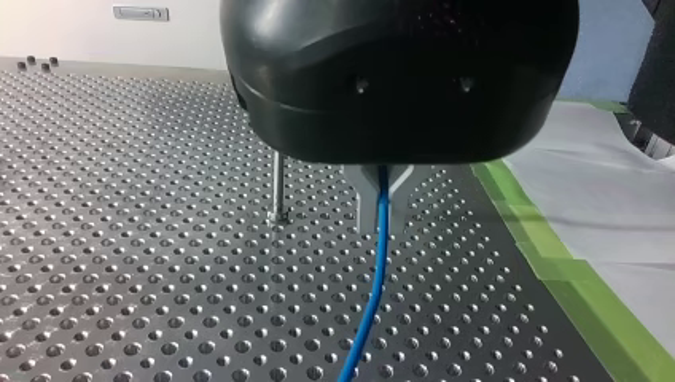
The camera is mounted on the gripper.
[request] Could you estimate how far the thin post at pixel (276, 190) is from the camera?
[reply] It's 0.384 m away.
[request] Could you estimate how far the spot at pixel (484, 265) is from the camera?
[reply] It's 0.368 m away.
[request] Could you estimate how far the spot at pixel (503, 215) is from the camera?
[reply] It's 0.437 m away.
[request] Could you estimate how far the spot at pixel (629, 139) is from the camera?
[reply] It's 0.772 m away.
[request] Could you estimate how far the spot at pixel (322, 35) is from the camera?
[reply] It's 0.077 m away.
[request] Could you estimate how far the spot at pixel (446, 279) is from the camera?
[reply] It's 0.354 m away.
